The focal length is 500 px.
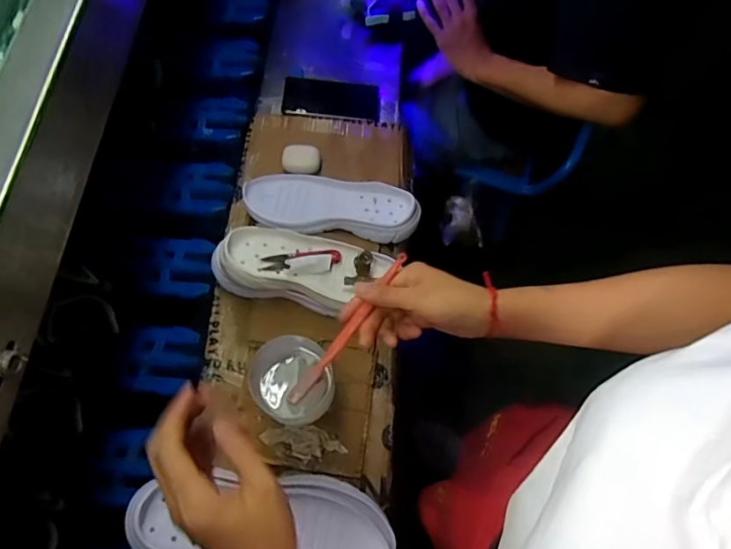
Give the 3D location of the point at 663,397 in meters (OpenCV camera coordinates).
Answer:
(0.148, 0.061, 0.248)

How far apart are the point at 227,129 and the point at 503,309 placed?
0.617 m

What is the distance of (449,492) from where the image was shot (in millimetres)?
611

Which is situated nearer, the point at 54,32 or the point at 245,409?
the point at 54,32

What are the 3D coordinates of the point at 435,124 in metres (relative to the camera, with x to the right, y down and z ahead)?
(0.138, -0.297, 0.988)

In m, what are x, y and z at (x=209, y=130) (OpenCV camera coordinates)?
(-0.266, -0.246, 0.848)

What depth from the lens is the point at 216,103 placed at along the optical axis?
879 mm

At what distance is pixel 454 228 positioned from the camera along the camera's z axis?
110.4 centimetres

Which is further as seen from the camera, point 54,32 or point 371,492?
point 371,492

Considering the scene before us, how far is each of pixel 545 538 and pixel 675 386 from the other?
101 mm

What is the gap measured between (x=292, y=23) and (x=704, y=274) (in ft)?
2.687

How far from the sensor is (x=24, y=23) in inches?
14.84

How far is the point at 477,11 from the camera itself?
792 mm

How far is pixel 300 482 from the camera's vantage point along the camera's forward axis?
574 millimetres

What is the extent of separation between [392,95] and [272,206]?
0.995ft

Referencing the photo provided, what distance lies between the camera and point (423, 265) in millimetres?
462

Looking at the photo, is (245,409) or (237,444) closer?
(237,444)

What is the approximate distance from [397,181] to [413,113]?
8.96 inches

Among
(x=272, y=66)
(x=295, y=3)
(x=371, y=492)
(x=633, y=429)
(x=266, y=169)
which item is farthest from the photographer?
(x=295, y=3)

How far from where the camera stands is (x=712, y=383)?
0.764ft

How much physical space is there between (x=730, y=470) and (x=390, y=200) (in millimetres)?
574

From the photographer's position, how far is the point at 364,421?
0.617 metres

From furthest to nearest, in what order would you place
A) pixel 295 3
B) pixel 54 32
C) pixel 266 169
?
pixel 295 3 > pixel 266 169 > pixel 54 32
